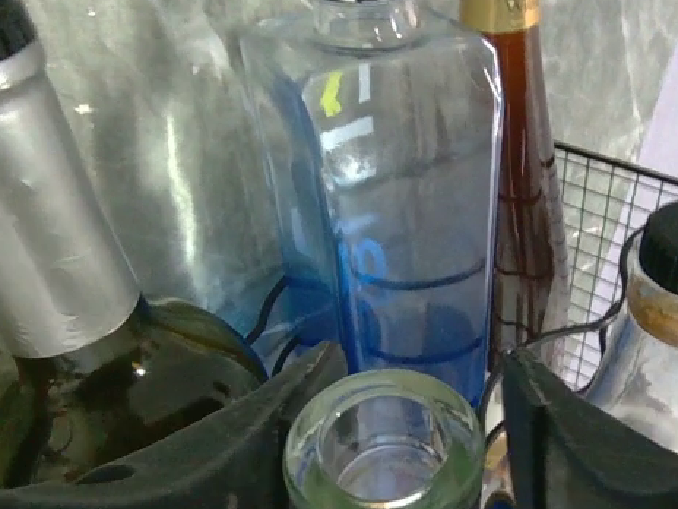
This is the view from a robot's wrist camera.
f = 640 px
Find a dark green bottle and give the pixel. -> (22, 221)
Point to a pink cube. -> No pink cube visible
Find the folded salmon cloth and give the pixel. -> Not in the image
